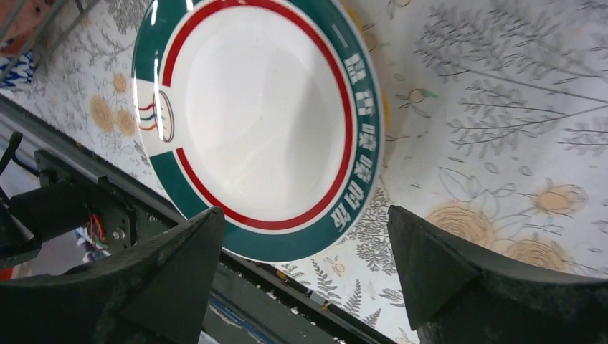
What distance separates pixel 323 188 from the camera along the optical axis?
7.92 inches

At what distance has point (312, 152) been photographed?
0.660 ft

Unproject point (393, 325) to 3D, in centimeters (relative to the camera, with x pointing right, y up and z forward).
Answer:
(6.6, -11.4, 23.4)

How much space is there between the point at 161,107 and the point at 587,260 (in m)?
0.29

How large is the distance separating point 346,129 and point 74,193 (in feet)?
1.21

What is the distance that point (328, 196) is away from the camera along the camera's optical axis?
19.9cm

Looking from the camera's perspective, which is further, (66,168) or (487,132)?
(66,168)

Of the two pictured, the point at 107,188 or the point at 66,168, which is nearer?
the point at 107,188

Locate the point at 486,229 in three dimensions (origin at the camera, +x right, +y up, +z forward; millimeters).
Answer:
(105, -32, 180)

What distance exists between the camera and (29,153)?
44.7cm

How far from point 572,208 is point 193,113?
0.814 ft

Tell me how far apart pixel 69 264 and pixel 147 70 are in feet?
1.47

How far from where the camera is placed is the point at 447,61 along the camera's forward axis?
0.532 feet

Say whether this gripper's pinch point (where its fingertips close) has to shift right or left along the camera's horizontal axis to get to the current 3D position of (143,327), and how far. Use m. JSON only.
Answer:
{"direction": "left", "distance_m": 0.040}

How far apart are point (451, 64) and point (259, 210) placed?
159 mm

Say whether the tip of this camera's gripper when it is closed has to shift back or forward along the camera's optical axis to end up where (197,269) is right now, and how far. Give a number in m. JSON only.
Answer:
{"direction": "back", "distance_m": 0.036}

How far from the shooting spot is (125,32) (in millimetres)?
271

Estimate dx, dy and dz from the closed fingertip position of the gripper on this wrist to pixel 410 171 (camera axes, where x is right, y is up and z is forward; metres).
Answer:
(0.064, 0.021, 0.041)

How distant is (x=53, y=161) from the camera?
405 mm

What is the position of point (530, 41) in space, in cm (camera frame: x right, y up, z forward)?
(10.5, 6.3, 14.4)

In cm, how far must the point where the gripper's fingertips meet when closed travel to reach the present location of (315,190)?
5.8

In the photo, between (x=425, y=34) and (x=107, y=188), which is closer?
(x=425, y=34)

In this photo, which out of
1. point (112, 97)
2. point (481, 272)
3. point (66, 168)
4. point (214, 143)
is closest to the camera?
point (481, 272)

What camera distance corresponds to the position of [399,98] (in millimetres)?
180

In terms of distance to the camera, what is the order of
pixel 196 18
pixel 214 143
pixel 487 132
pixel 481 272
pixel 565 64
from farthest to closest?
pixel 214 143 → pixel 196 18 → pixel 487 132 → pixel 565 64 → pixel 481 272

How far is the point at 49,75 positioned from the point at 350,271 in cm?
40.0

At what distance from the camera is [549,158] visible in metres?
0.15
